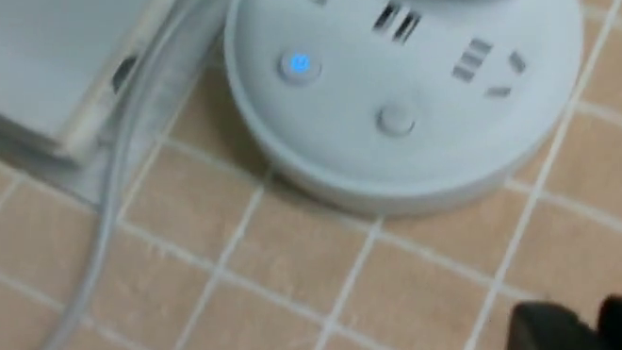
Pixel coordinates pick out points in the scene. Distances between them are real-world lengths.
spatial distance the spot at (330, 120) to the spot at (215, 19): 8.1 cm
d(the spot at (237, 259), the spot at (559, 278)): 11.9 cm
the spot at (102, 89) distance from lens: 32.7 cm
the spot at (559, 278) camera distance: 32.0 cm
